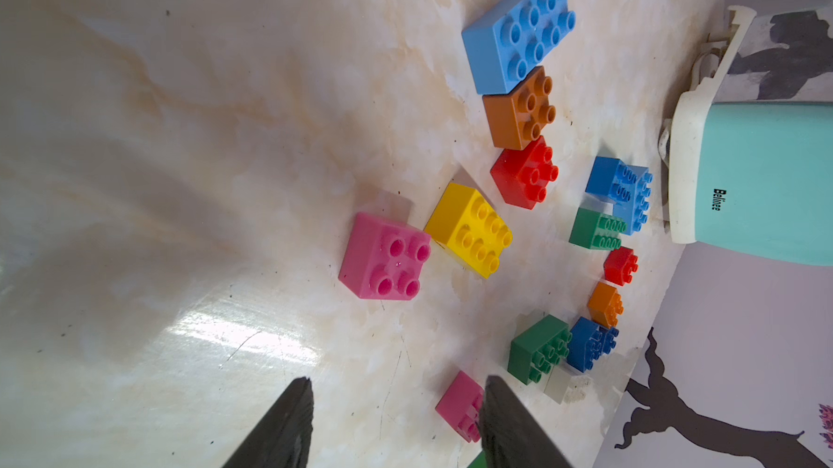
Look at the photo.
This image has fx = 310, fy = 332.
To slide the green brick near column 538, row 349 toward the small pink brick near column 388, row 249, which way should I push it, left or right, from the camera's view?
left
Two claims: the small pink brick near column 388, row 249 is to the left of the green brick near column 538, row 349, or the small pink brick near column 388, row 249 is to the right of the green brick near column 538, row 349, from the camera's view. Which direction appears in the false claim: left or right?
right
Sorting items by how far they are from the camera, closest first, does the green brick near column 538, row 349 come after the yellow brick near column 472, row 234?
yes
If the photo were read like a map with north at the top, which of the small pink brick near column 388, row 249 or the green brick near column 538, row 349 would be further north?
the small pink brick
